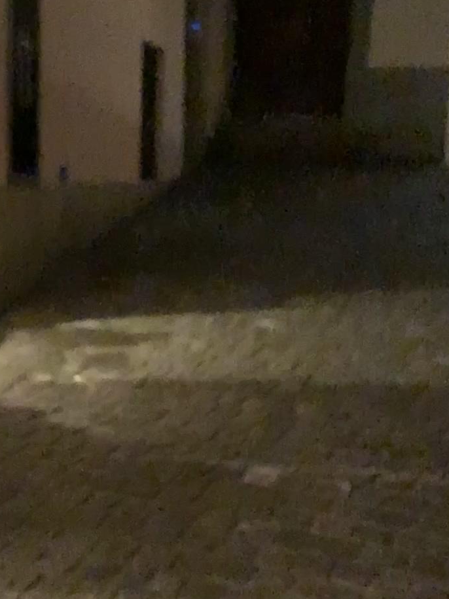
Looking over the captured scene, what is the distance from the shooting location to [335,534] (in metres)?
2.65

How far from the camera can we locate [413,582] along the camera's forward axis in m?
2.42

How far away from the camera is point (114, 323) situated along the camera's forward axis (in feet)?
14.6

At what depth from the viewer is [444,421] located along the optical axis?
11.1 ft

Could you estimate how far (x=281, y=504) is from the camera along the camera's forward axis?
9.23ft

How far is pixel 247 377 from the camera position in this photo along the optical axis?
3.81 meters

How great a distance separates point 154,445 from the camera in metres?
3.20
